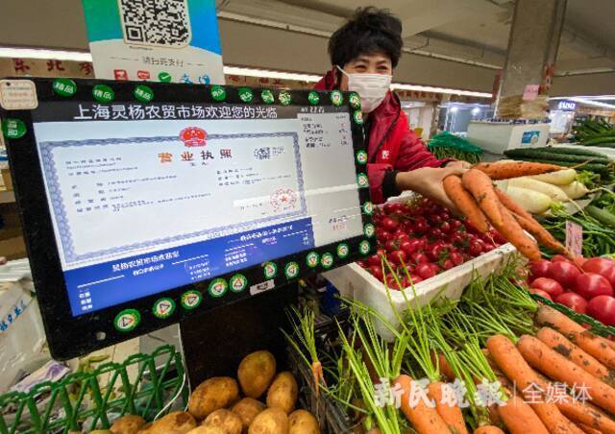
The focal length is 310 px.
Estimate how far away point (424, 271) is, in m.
1.00
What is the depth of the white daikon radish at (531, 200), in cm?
181.3
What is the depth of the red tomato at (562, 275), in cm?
127.9
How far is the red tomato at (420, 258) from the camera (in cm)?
109.3
